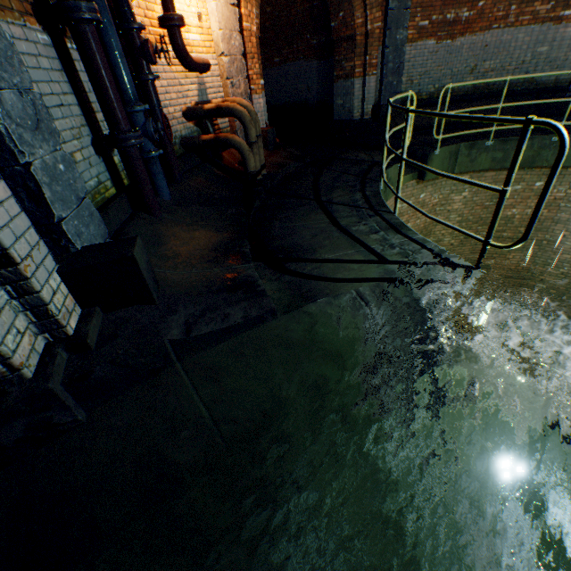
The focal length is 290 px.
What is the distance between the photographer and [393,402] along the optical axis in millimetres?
1904

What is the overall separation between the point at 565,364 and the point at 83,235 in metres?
13.1

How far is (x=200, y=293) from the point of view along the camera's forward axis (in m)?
2.51

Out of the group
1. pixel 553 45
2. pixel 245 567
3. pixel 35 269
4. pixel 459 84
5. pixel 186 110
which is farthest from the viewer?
pixel 553 45

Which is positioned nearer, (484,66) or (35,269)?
(35,269)

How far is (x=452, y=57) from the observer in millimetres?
8680

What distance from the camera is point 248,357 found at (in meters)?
2.12

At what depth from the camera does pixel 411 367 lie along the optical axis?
2.16 m

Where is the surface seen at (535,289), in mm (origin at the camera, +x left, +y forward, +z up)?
(-7827, 8930, -126)

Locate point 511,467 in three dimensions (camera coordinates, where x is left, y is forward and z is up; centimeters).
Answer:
(-122, 154, -98)

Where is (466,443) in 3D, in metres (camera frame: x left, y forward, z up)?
(-1.05, 1.66, -0.92)

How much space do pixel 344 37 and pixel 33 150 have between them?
952 centimetres

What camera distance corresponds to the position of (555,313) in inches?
350

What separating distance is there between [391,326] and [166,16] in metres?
5.14

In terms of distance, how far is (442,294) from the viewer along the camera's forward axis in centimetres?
253

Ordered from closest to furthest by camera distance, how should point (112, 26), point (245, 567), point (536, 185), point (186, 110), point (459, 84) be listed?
point (245, 567) → point (112, 26) → point (186, 110) → point (459, 84) → point (536, 185)

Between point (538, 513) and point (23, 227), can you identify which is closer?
point (538, 513)

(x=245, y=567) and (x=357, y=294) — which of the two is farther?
(x=357, y=294)

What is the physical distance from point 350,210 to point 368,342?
2490 mm

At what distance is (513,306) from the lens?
9602 millimetres

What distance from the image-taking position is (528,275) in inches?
349

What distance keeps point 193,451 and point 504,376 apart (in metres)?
2.28

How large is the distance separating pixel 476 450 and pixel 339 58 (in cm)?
1045
